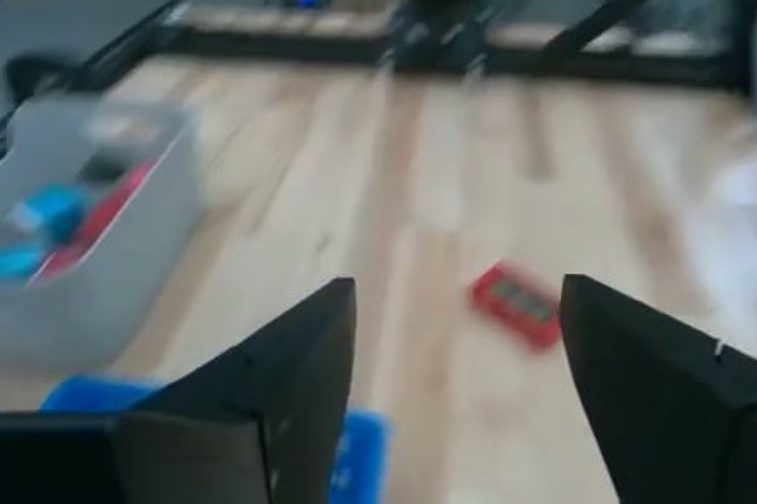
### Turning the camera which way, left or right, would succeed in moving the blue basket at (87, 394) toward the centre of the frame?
Left.

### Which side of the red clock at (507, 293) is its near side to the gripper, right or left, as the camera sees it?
Left.

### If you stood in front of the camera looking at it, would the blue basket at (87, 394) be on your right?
Yes.

